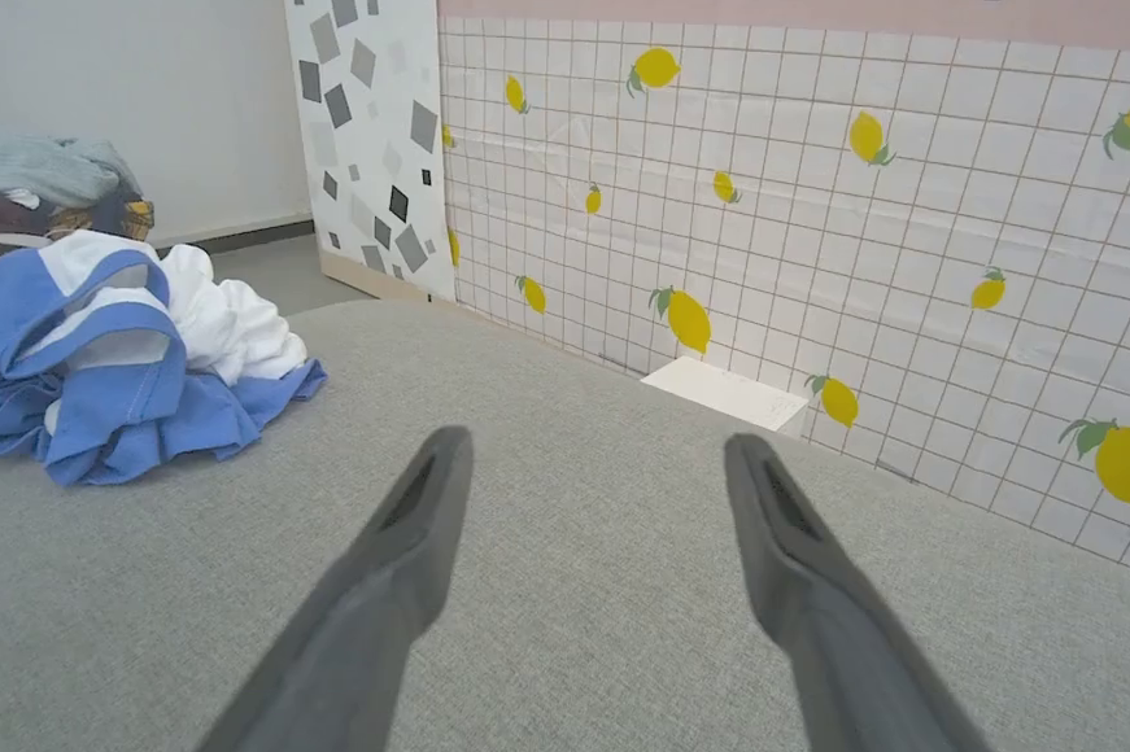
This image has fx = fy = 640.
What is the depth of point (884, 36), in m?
0.70
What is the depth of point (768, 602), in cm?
8.3
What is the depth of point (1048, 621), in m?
0.28
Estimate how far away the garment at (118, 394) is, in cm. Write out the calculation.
Physical size ≈ 12.3 cm
Endpoints: (82, 482), (166, 278)
Size in the image = √((166 − 82)² + (482 − 278)²) = 221 px
Distance = focal length × physical size ÷ size in the image = 640 × 12.3 ÷ 221 = 35.6 cm
